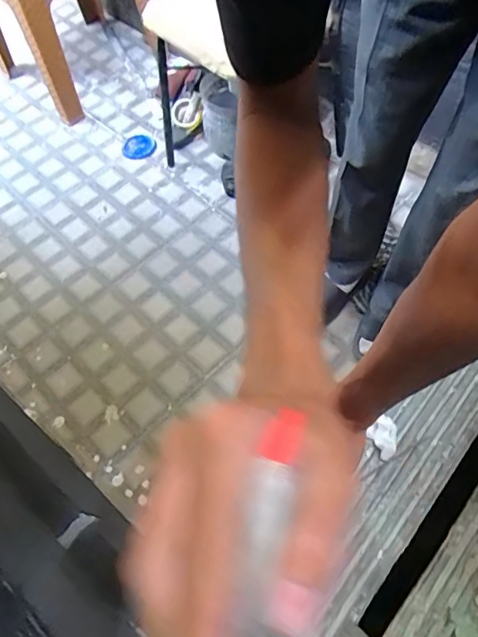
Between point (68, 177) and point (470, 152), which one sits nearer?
point (470, 152)

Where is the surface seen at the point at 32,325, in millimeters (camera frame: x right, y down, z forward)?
(-545, 19, 1232)

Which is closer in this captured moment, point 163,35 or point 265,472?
point 265,472

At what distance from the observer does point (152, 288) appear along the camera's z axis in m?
1.279

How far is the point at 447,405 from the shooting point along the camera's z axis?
53.1 centimetres

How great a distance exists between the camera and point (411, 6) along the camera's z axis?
563 millimetres

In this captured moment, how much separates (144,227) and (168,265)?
15.9 cm

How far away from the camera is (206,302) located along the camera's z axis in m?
1.254

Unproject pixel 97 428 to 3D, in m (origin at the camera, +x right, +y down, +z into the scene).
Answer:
(-0.329, 0.255, 1.083)

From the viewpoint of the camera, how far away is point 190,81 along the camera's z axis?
168.7 cm

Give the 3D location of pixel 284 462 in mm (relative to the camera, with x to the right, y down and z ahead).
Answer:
(16, 49, 159)

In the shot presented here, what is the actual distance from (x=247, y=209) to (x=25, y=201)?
139.0 centimetres

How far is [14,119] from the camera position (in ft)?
5.593

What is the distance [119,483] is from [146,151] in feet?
3.550

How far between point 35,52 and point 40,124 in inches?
9.49

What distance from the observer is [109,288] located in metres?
1.282

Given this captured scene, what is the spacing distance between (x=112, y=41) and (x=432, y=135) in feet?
5.433

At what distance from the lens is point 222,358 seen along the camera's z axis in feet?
3.784

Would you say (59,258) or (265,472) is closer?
(265,472)

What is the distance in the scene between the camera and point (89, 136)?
5.457 ft

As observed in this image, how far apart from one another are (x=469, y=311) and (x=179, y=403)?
88.6 centimetres

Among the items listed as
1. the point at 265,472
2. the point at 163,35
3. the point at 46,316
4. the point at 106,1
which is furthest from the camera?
the point at 106,1

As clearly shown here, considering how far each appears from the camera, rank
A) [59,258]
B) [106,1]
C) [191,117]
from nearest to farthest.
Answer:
1. [59,258]
2. [191,117]
3. [106,1]
